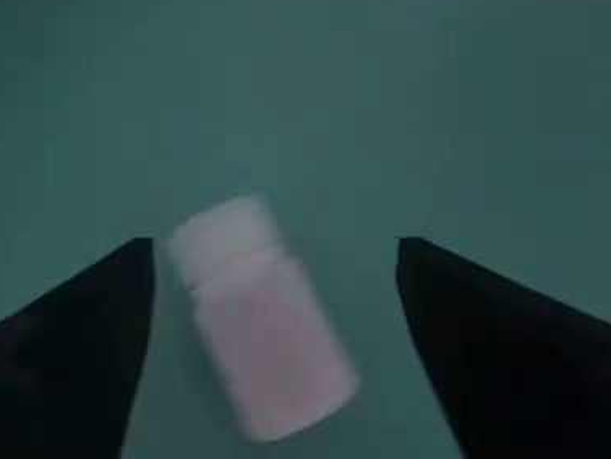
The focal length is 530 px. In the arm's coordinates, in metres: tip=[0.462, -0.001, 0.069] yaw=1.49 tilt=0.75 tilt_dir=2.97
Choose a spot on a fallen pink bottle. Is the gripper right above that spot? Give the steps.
Fallen pink bottle: pixel (258, 321)
Spot straight below the gripper: (255, 296)
Offset right in the picture ≈ 0.001 m
Offset up in the picture ≈ -0.006 m
Picture right, in the arm's axes = (cos(yaw), sin(yaw)) = (cos(1.49), sin(1.49)) = (0.081, 0.997)
Picture up, in the arm's axes = (-sin(yaw), cos(yaw)) = (-0.997, 0.081)
Move = offset right * picture right + offset up * picture up = 0.001 * (0.081, 0.997) + (-0.006) * (-0.997, 0.081) = (0.006, 0.001) m
Target = tip + move = (0.462, -0.001) + (0.006, 0.001) = (0.468, 0.000) m
Length of the move = sqrt(0.006^2 + 0.001^2) = 0.006 m
Lined up (within 0.02 m)? 0.006 < 0.02, so yes
